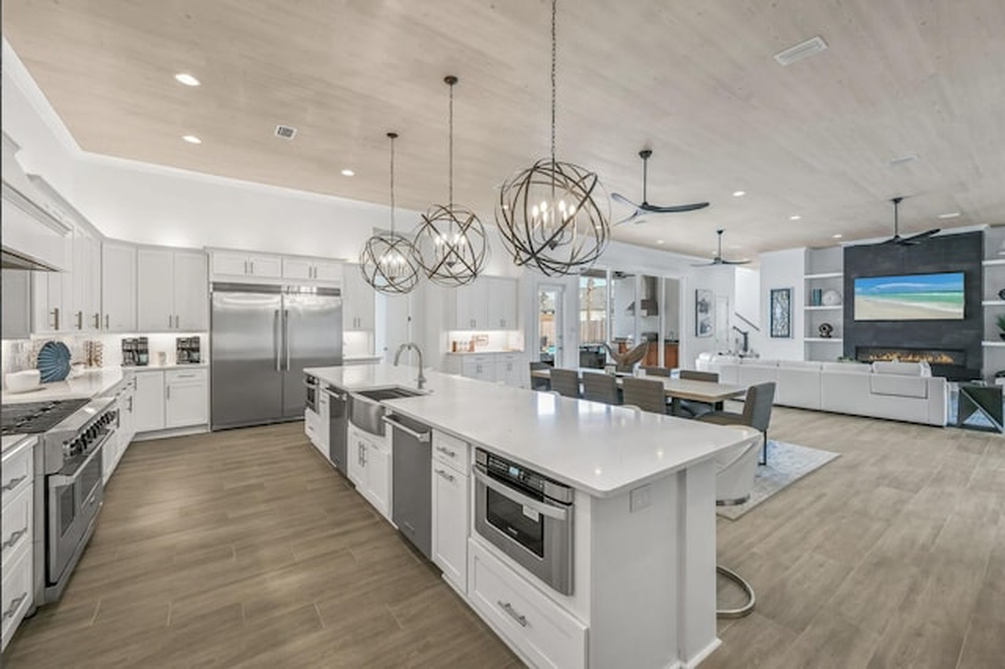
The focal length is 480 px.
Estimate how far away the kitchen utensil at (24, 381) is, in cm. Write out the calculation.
Edge pixels: (3, 384), (40, 378)
Physical size ~ 26.8 cm
Apparent size = sqrt((40 - 3)**2 + (384 - 378)**2) = 37 px
Distance = focal length * physical size / apparent size = 480 * 26.8 / 37 = 347.7 cm
